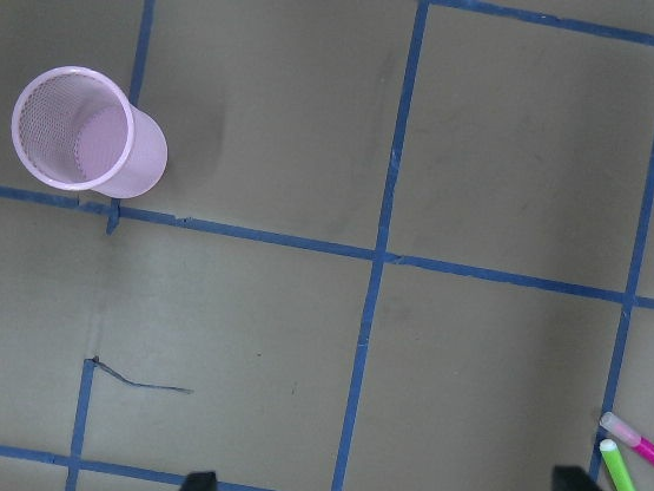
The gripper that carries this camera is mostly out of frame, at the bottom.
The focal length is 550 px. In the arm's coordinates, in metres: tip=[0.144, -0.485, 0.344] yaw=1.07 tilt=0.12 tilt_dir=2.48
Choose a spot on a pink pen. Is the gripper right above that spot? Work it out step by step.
Pink pen: at (616, 427)
Where the gripper would land: (348, 348)
Error right in the image ≈ 0.249 m
Error up in the image ≈ -0.079 m
Image right, in the arm's axes = (cos(yaw), sin(yaw)) = (cos(1.07), sin(1.07)) = (0.480, 0.877)
Image up, in the arm's axes = (-sin(yaw), cos(yaw)) = (-0.877, 0.480)
Move = error right × image right + error up × image up = 0.249 × (0.480, 0.877) + (-0.079) × (-0.877, 0.480) = (0.189, 0.180) m
Goal = tip + move = (0.144, -0.485) + (0.189, 0.180) = (0.333, -0.305) m
Length of the move = √(0.189² + 0.180²) = 0.261 m
Lined up (within 0.02 m)? 0.261 ≥ 0.02, so no
